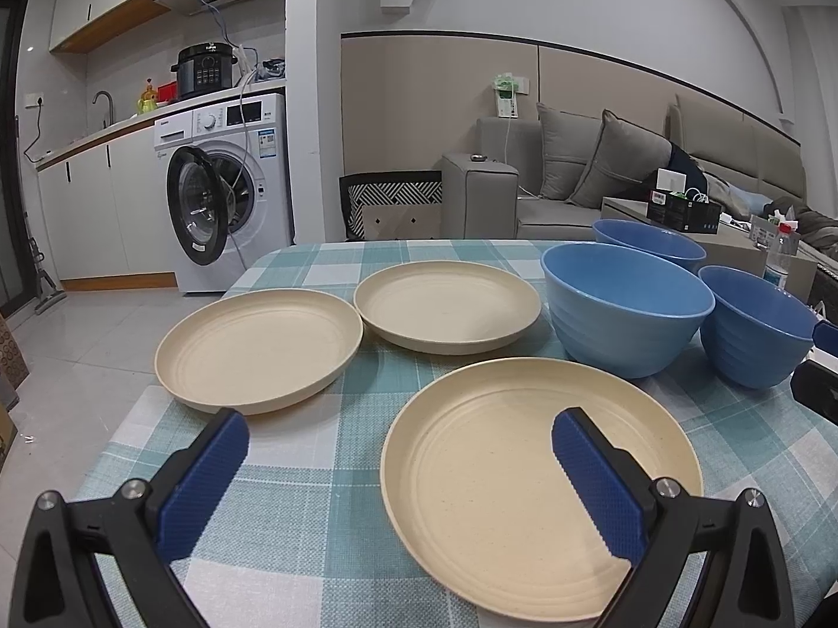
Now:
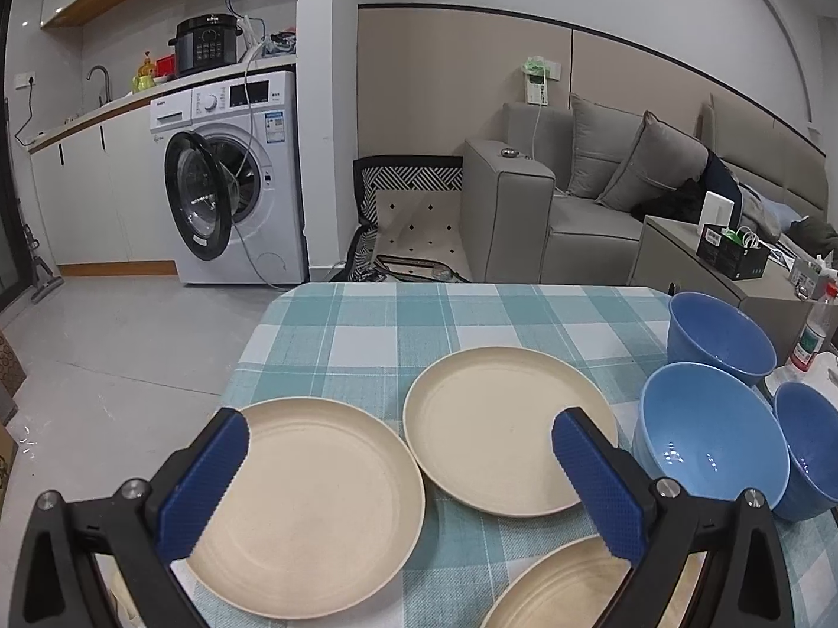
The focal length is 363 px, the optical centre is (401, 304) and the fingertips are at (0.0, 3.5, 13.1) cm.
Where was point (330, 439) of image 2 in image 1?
[292, 318]
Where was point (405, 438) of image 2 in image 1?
[354, 305]
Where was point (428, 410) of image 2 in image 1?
[380, 298]
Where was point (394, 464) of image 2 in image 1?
[344, 326]
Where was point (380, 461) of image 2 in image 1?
[334, 328]
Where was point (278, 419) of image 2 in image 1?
[249, 309]
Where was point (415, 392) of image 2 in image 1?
[369, 283]
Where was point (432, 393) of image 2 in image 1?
[384, 288]
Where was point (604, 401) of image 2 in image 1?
[536, 295]
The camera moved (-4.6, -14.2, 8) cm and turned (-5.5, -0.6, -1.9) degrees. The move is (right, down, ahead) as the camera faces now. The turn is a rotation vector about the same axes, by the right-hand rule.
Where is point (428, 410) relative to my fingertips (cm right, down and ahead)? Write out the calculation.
In image 1: (380, 298)
Lens distortion: small
Corrected for the turn = (380, 298) rotated by (5.5, 0.6, 1.9) degrees = (384, 262)
Parallax in y = 262 - 410 = -148 px
Pixels from centre = 262 - 304 = -42 px
Depth = (focal length * move down - pixels from centre * move ahead) / parallax = (363 * (-14.2) - (-42) * 8) / (-148) = (-5154.6 - (-336)) / (-148) = -4818.6 / (-148) = 32.6 cm
Right of the camera: about 2.5 cm
Down from the camera: about 9.8 cm
Offset = (right, down, depth) - fingertips = (2.5, 9.8, 32.6) - (0.0, 3.5, 13.1) = (2.5, 6.3, 19.5) cm
Between the fingers? no
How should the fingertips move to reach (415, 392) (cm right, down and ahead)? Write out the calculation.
In image 1: (369, 283)
Lens distortion: small
Corrected for the turn = (369, 283) rotated by (5.5, 0.6, 1.9) degrees = (374, 247)
Parallax in y = 247 - 392 = -145 px
Pixels from centre = 247 - 304 = -57 px
Depth = (focal length * move down - pixels from centre * move ahead) / parallax = (363 * (-14.2) - (-57) * 8) / (-145) = (-5154.6 - (-456)) / (-145) = -4698.6 / (-145) = 32.4 cm
Right of the camera: about 1.3 cm
Down from the camera: about 8.0 cm
Offset = (right, down, depth) - fingertips = (1.3, 8.0, 32.4) - (0.0, 3.5, 13.1) = (1.3, 4.5, 19.3) cm
Between the fingers? no
